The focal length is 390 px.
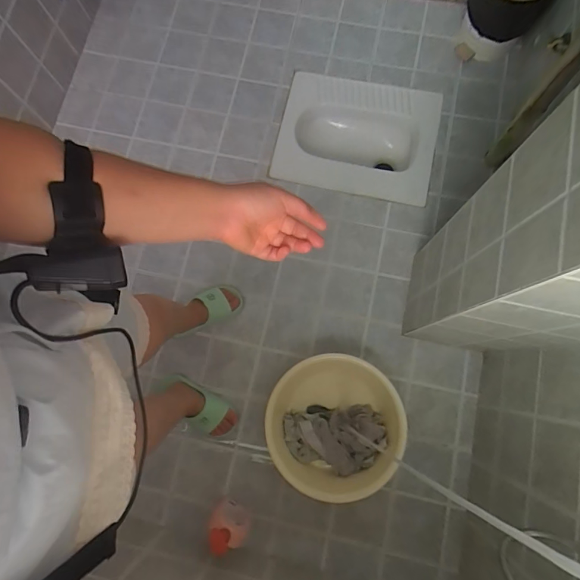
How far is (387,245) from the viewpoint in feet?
3.851

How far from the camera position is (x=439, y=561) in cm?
97.9

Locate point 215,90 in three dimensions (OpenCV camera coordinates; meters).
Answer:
(-0.247, -0.657, 1.277)

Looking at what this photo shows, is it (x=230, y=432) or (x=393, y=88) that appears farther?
(x=393, y=88)

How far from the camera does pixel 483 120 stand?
1.257 meters

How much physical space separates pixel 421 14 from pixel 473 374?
121.8cm

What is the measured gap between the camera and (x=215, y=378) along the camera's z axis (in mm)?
1122

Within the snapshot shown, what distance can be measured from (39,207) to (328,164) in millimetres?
1026

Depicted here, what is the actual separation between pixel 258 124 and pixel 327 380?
846mm

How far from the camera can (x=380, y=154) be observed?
4.511 ft

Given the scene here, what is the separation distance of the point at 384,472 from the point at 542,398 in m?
0.392

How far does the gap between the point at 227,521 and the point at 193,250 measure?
2.359 ft

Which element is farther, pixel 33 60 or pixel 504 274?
pixel 33 60

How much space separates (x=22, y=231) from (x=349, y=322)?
0.919 m

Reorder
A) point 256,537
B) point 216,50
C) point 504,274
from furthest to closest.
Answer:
point 216,50
point 256,537
point 504,274

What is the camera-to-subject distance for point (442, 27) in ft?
4.500

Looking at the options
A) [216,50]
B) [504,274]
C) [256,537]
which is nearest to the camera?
[504,274]

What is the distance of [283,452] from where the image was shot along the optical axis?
1.028m

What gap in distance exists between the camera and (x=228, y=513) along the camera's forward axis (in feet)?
3.237

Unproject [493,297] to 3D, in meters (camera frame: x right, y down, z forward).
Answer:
(0.308, 0.011, 0.583)

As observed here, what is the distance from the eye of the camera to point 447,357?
1108mm

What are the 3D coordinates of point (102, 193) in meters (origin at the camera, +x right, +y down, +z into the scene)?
(-0.150, -0.077, 0.311)

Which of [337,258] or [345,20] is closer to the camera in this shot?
[337,258]
